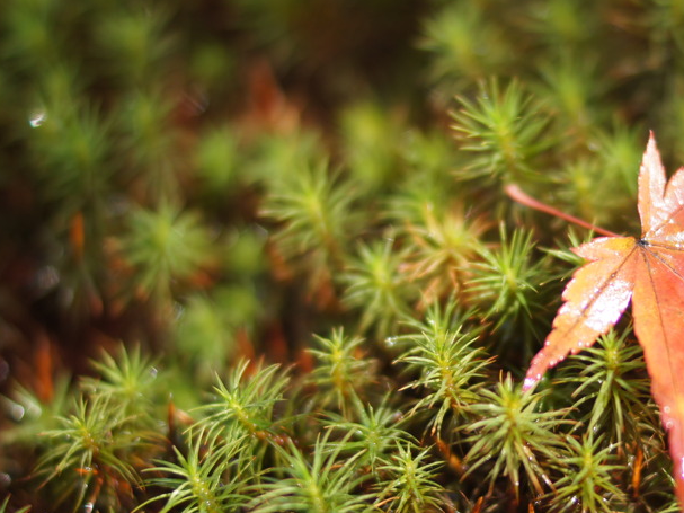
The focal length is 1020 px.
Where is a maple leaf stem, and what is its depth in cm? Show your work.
Location: (551, 210)
Edge pixels: (504, 188), (619, 237)
Size in pixels = √((619 − 504)² + (237 − 188)²) = 125 px
Real size ≈ 1.7 cm
Distance from the camera = focal length × real size ÷ size in pixels = 1020 × 1.7 ÷ 125 = 13.9 cm
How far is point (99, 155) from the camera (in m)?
0.17
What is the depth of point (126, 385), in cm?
14.0
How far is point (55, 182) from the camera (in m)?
0.17
